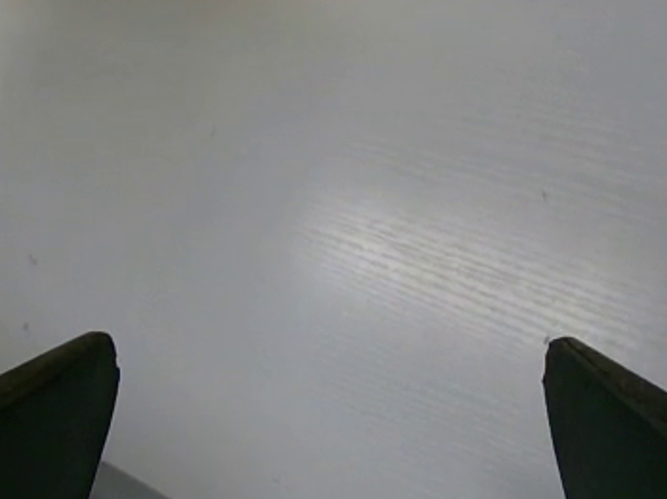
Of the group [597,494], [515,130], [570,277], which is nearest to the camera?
[597,494]

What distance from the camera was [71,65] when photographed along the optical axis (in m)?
0.472

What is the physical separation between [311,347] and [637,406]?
10.17 inches

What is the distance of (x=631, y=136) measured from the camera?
0.304m

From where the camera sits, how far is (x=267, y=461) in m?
0.352

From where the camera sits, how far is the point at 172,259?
40.3cm

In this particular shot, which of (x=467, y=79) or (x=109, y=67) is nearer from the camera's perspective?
(x=467, y=79)

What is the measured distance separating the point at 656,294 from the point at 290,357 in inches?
6.52

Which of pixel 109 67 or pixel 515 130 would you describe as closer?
pixel 515 130

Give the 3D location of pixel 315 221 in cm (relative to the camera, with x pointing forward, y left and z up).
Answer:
(36.6, 0.9, 1.3)

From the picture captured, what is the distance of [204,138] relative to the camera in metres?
0.409

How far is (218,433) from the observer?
368mm

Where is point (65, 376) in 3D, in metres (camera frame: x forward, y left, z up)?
(0.126, 0.045, -0.021)

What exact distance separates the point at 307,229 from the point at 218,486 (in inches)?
5.19

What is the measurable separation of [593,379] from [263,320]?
0.860 ft

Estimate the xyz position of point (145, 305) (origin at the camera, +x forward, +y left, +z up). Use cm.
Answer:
(40.5, 10.1, -3.0)

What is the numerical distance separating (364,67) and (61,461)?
0.284 meters

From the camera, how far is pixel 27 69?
1.613 feet

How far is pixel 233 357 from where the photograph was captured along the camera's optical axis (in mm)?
373

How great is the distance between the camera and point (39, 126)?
47.4cm

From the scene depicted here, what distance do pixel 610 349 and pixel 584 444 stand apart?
0.181m

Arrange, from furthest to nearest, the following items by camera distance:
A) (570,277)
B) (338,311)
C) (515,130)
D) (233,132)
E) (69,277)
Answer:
(69,277)
(233,132)
(338,311)
(515,130)
(570,277)

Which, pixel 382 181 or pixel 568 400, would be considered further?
pixel 382 181
